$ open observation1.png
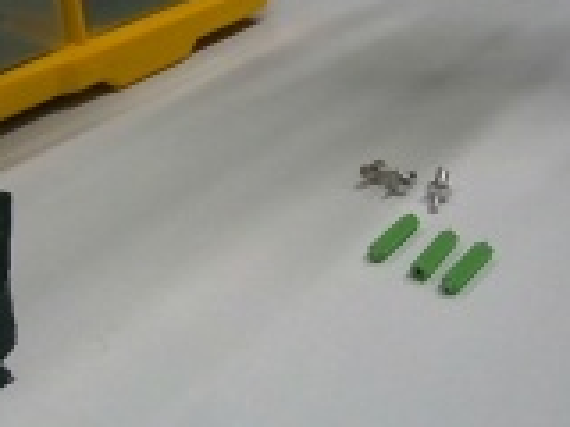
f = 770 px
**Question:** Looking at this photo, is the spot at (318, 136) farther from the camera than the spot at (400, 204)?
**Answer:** Yes

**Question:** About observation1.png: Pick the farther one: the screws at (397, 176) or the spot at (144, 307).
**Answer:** Farther: the screws at (397, 176)

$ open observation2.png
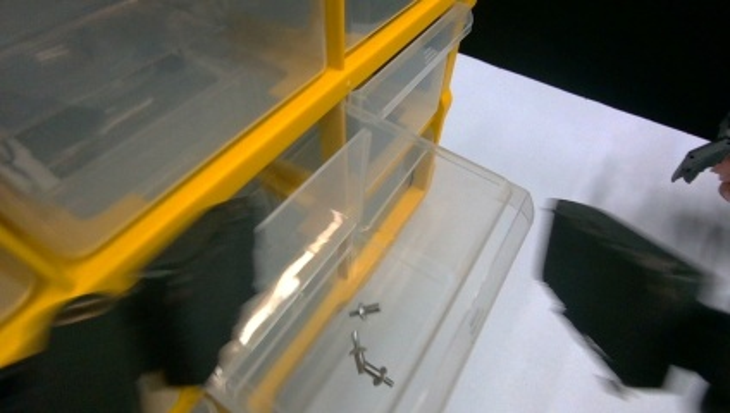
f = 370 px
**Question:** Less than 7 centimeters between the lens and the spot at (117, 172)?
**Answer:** No

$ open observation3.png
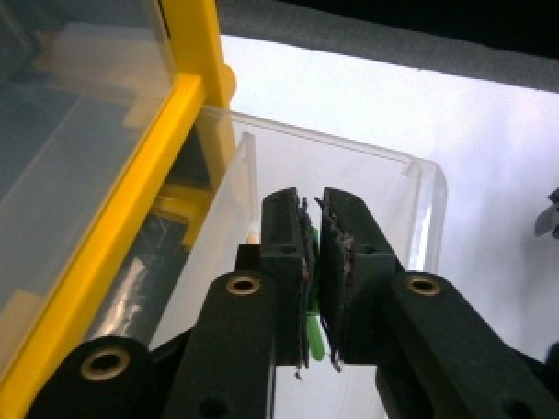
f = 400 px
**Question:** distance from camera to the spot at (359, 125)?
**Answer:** Somewhere near 41.4 centimeters.

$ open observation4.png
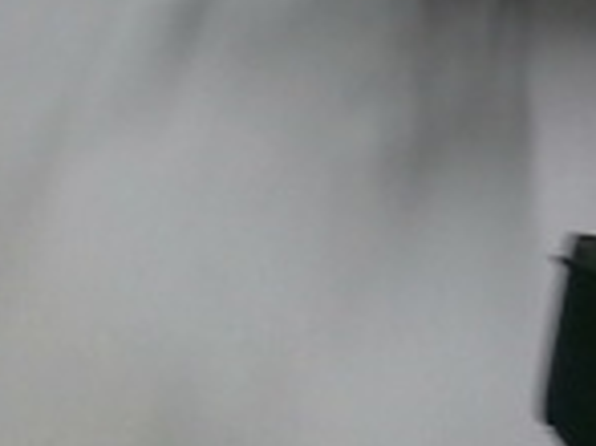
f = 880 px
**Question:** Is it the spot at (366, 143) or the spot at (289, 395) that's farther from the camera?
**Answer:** The farther one is the spot at (366, 143).

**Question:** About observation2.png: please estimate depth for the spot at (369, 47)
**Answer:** The spot at (369, 47) sits about 17.3 centimeters away.

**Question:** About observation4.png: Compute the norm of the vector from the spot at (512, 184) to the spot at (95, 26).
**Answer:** Somewhere around 14.3 centimeters.

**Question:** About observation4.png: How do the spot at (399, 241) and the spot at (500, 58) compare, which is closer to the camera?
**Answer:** The spot at (399, 241), it seems.

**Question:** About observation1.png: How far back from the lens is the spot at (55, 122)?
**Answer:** Maybe 34.9 centimeters.

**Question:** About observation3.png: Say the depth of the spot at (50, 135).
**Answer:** Around 9.3 centimeters.

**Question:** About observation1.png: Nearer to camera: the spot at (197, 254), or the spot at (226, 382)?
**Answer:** The spot at (226, 382) is closer to the camera.

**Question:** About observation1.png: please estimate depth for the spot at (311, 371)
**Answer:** About 21.5 centimeters from the camera.

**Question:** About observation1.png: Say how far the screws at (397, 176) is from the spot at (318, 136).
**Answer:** Approximately 4.6 centimeters.

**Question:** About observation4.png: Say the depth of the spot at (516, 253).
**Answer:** Approximately 26.4 centimeters.

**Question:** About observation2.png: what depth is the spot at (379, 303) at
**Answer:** 31.8 centimeters from the camera.

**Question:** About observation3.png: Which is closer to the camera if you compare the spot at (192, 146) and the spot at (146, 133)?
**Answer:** The spot at (146, 133) is nearer.

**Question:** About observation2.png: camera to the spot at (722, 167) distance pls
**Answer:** That's 30.8 centimeters.

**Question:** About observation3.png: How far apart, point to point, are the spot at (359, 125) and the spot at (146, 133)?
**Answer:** Around 31.6 centimeters.

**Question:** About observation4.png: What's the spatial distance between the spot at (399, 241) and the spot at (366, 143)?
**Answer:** roughly 3.9 centimeters

